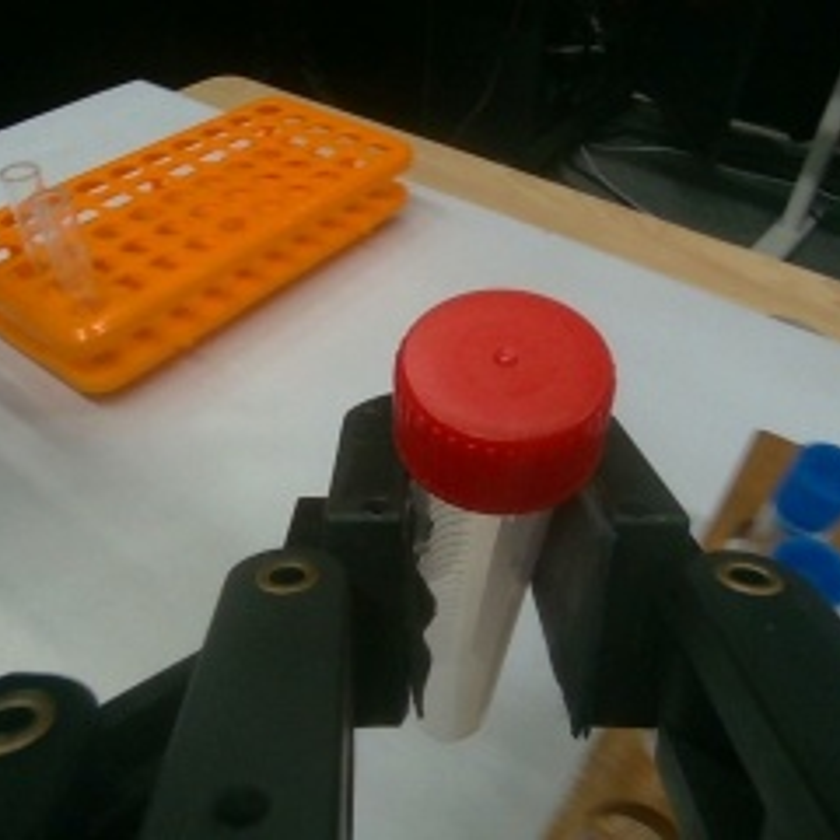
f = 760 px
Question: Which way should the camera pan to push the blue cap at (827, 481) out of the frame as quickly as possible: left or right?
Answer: left

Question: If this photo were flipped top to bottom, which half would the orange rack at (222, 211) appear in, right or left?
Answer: left

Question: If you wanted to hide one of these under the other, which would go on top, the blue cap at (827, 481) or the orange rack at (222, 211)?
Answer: the orange rack

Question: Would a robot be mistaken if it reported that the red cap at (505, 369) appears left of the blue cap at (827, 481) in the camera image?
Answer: no

